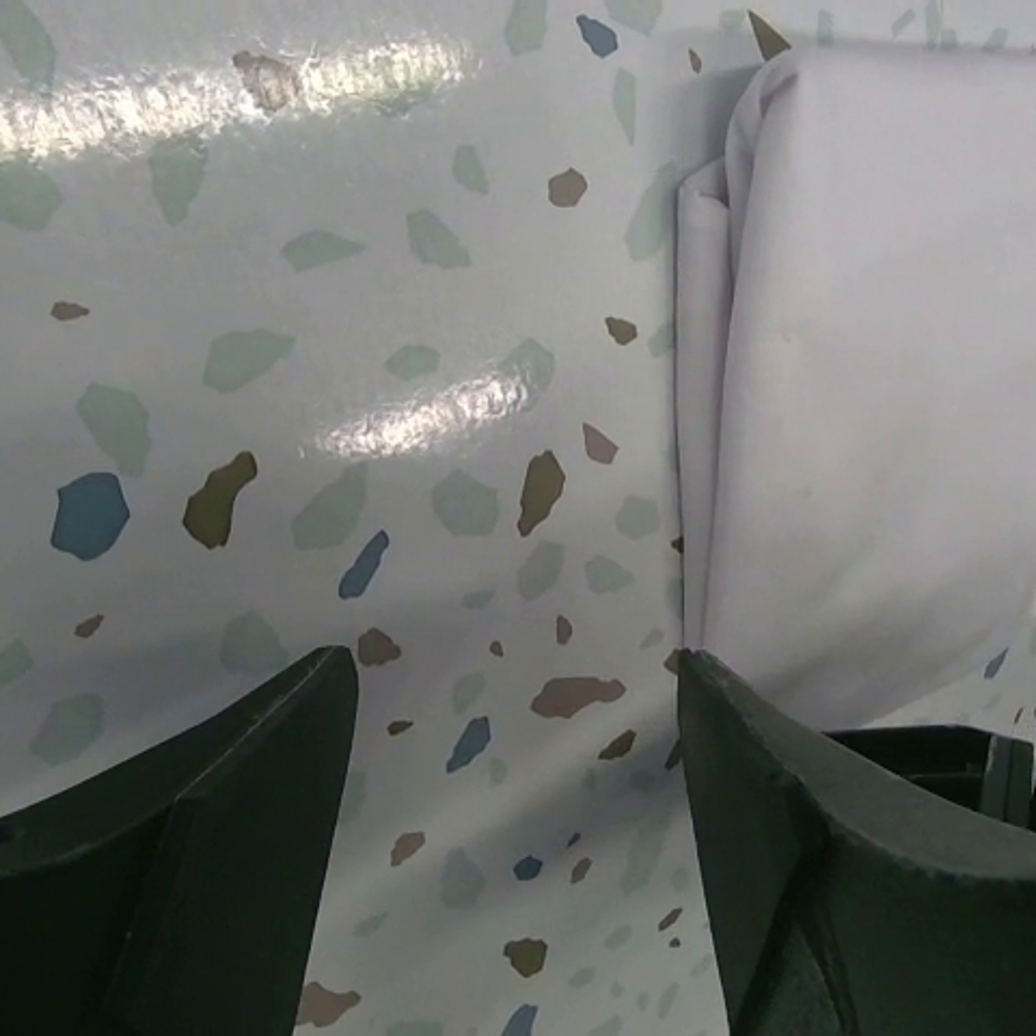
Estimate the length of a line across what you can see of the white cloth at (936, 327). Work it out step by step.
True span ≈ 22.2 cm
Edges: (919, 696), (949, 53)
Span in the image = √((949 − 919)² + (696 − 53)²) = 644 px
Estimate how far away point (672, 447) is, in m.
0.223
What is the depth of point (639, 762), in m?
0.248
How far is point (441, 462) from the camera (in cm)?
18.4
